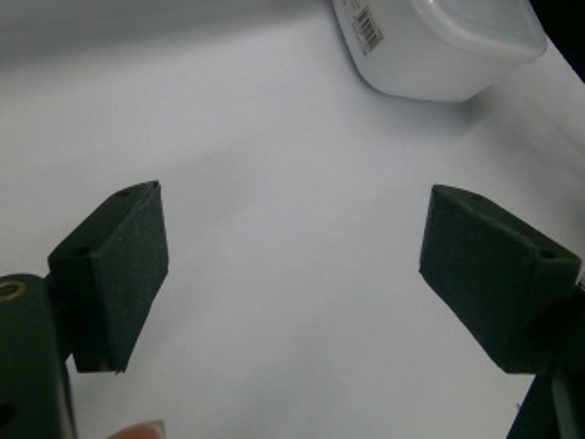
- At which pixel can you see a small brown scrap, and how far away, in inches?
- I can't tell, because I don't see any small brown scrap.
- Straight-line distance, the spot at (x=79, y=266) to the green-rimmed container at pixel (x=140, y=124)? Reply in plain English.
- I don't see any green-rimmed container in this image.
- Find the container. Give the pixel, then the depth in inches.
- (x=437, y=44), 8.8 inches
